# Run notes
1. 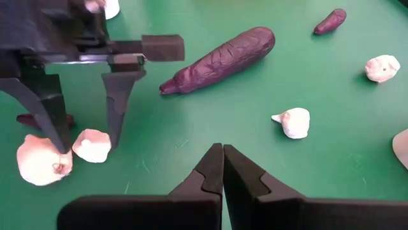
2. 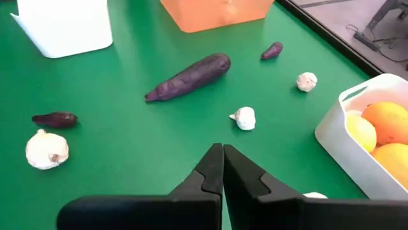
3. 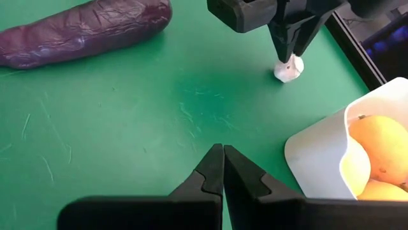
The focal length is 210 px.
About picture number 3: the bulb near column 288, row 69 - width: 2.3 cm
